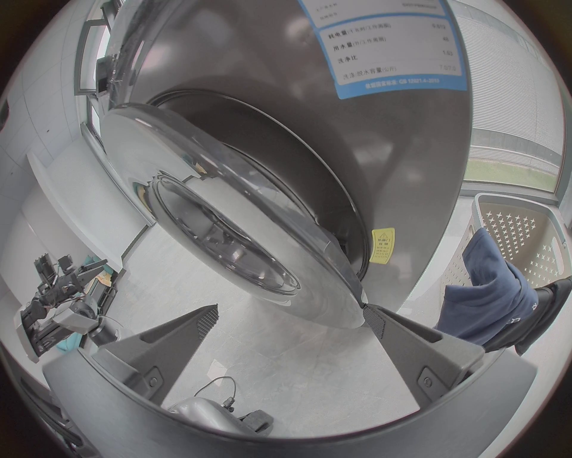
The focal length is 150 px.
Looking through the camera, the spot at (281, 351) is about 49 cm away.
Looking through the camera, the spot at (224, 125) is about 10 cm away.
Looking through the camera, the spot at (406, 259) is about 13 cm away.
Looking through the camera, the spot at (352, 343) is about 42 cm away.
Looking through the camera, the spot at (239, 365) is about 49 cm away.
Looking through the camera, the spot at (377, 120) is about 6 cm away.
